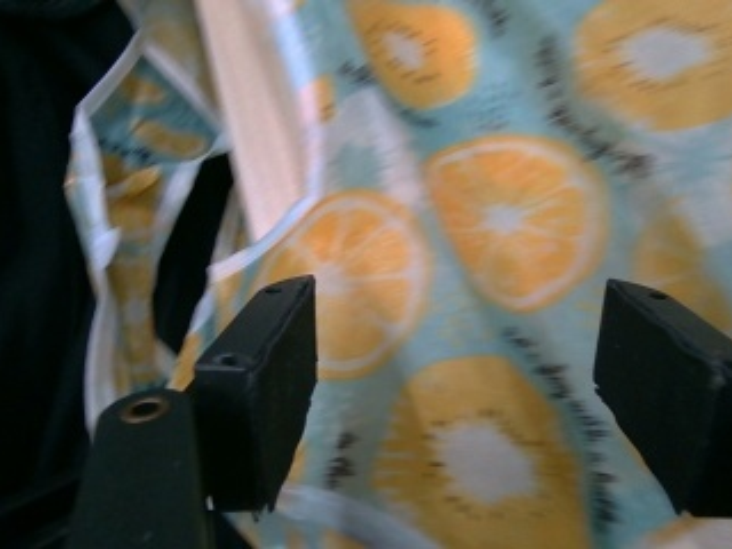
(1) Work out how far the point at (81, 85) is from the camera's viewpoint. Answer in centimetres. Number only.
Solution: 24
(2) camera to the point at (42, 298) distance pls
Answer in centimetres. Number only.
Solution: 21
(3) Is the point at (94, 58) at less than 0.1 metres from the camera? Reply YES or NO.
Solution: NO.
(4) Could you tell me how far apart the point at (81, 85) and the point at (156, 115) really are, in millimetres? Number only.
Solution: 39
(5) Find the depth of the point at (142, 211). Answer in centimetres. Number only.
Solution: 22
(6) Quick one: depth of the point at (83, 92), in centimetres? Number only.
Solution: 24
